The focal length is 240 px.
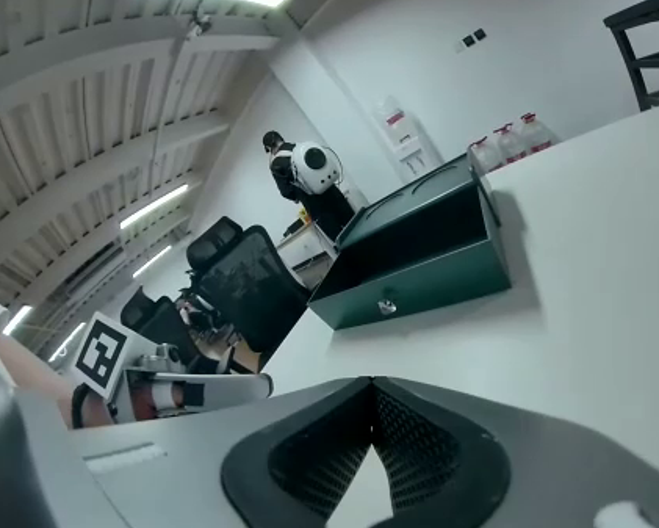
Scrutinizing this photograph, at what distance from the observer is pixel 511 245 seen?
21.0 cm

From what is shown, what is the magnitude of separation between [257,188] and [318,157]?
2.219 m

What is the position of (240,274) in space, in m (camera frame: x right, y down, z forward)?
(-0.495, 0.060, 1.299)

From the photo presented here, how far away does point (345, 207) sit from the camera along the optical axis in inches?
83.27

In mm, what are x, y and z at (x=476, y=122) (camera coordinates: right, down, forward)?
(1313, -1322, 1719)

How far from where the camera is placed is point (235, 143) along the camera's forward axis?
354.0 centimetres

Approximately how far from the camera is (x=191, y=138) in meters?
3.137

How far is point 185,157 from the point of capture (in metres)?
3.940

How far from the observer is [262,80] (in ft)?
8.935

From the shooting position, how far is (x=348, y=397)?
3.33 inches

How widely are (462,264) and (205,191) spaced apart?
5.430m

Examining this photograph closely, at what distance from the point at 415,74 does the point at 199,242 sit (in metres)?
2.295

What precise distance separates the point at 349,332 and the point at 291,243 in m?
2.900

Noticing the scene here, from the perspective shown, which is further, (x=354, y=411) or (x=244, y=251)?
(x=244, y=251)

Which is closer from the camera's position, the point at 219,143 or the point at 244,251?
the point at 244,251

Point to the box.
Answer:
[415,260]

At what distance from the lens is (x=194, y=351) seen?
1244 millimetres
